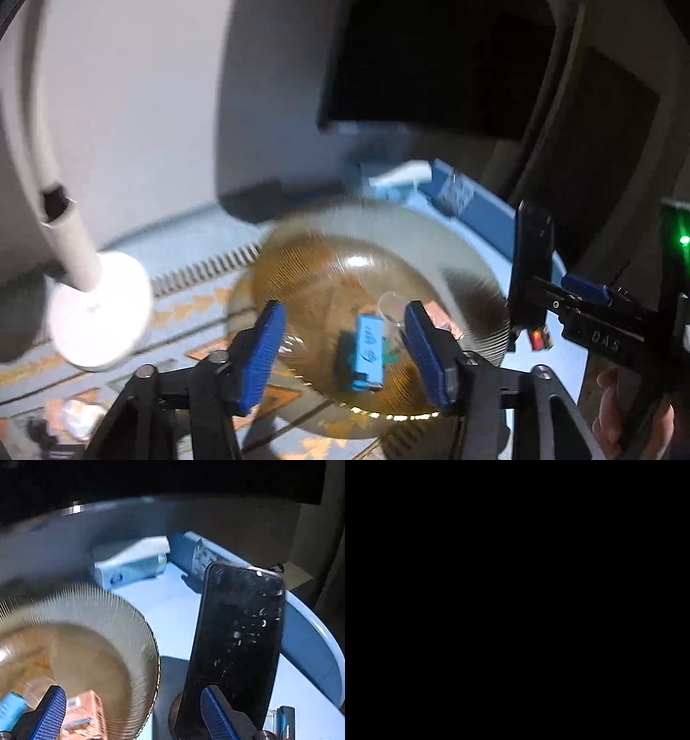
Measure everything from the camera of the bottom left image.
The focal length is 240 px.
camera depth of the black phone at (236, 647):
7.6 inches
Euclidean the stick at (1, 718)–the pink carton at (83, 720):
3.5 inches
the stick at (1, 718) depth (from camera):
6.6 inches
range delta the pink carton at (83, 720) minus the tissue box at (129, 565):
-8.9 inches
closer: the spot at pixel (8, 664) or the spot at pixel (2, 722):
The spot at pixel (2, 722)
